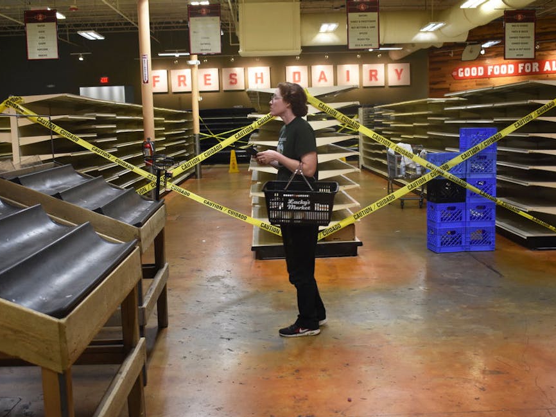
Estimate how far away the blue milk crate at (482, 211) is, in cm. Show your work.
Edges: (465, 212), (495, 212)
True size ~ 31.6 cm
Apparent size = 495 - 465 = 30 px
Focal length ~ 620 px
Distance from the camera = focal length * true size / apparent size = 620 * 31.6 / 30 = 653.1 cm
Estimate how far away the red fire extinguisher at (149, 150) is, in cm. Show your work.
Edges: (148, 137), (149, 166)
True size ~ 36.1 cm
Apparent size = sqrt((149 - 148)**2 + (166 - 137)**2) = 29 px
Distance from the camera = focal length * true size / apparent size = 620 * 36.1 / 29 = 771.8 cm
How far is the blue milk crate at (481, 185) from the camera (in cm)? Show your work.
Edges: (466, 191), (496, 191)
True size ~ 31.4 cm
Apparent size = 496 - 466 = 30 px
Distance from the camera = focal length * true size / apparent size = 620 * 31.4 / 30 = 648.9 cm
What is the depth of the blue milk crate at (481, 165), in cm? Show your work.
Edges: (466, 164), (496, 164)
True size ~ 32.3 cm
Apparent size = 496 - 466 = 30 px
Distance from the camera = focal length * true size / apparent size = 620 * 32.3 / 30 = 667.5 cm
